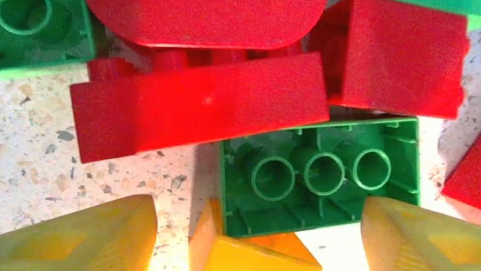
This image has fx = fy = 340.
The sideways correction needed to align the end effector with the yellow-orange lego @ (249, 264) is 0.2 centimeters left.
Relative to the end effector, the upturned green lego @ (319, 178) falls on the right.
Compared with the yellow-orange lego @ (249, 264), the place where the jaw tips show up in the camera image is higher.
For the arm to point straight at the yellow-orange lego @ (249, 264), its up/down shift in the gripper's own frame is 0.8 centimeters down.
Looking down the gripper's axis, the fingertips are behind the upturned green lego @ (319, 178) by 1.7 centimeters.
